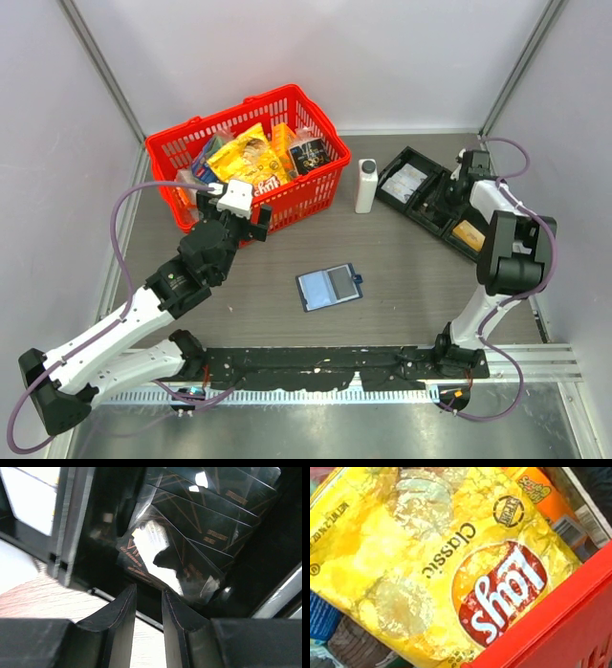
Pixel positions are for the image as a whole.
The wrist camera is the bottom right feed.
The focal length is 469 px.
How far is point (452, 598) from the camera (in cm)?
35.2
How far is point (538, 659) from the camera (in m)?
0.265
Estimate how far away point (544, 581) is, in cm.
37.1
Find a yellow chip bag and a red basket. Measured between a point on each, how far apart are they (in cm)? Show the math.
Yellow chip bag: at (433, 541), depth ~ 35.6 cm
Red basket: at (599, 577), depth ~ 23.2 cm
Offset in the image plane ~ 10.2 cm
Depth offset = 35.6 - 23.2 = 12.4 cm
Straight-line distance = sqrt(offset in the image plane**2 + depth offset**2) = sqrt(10.2**2 + 12.4**2) = 16.1 cm
